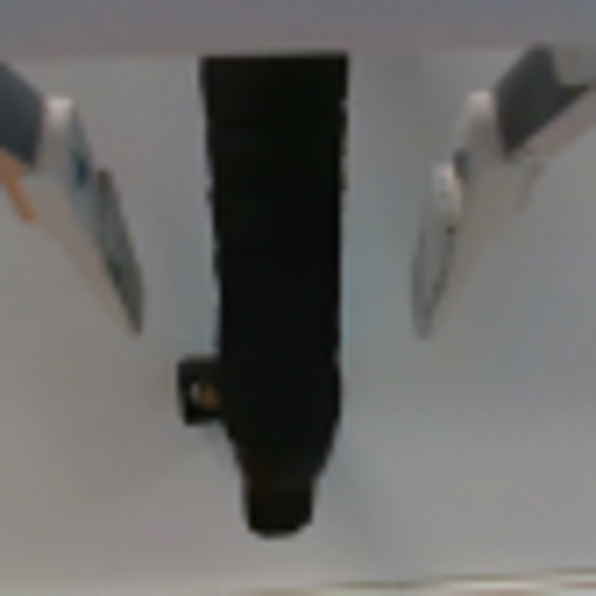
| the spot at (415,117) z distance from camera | 268 mm |
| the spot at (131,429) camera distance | 297 mm |
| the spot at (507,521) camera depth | 330 mm |
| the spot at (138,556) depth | 318 mm |
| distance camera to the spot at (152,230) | 271 mm |
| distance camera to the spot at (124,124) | 257 mm |
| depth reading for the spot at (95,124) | 257 mm |
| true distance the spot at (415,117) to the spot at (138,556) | 212 mm |
